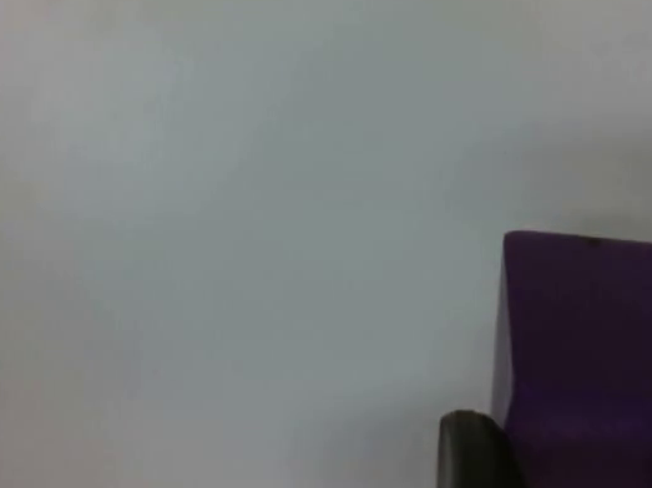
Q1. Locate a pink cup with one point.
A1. pink cup not found

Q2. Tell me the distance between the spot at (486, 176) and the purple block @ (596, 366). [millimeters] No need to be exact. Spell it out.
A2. ninety-nine millimetres

